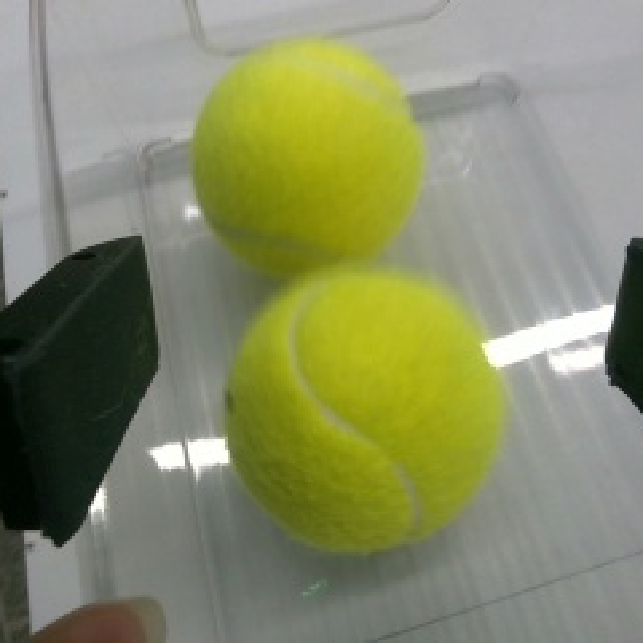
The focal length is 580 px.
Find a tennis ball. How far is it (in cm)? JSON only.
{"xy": [309, 143], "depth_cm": 14.2}
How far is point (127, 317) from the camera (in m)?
0.090
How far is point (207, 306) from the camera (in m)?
0.190
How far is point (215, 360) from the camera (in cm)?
18.3
